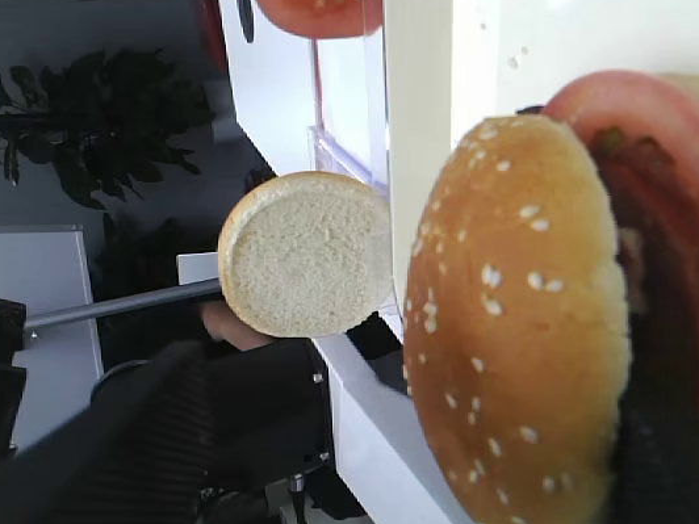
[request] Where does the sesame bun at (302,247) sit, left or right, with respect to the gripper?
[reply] left
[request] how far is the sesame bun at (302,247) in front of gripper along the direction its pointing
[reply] 18.1 cm
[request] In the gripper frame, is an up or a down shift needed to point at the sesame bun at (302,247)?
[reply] down
